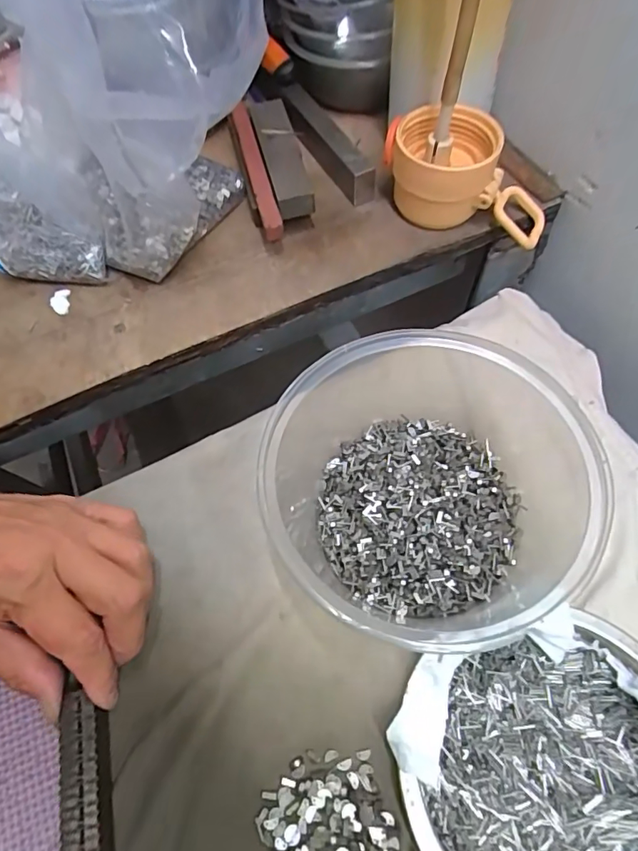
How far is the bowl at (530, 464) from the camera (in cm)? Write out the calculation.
Endpoints: (256, 490), (612, 490)
Real span ~ 16.9 cm
Span in pixels = 612 - 256 = 356 px
Focal length ~ 500 px
Distance = focal length * real span / span in pixels = 500 * 16.9 / 356 = 23.7 cm
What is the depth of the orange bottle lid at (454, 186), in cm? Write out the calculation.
Endpoints: (398, 210), (542, 210)
Real span ~ 9.3 cm
Span in pixels = 542 - 398 = 144 px
Distance = focal length * real span / span in pixels = 500 * 9.3 / 144 = 32.3 cm
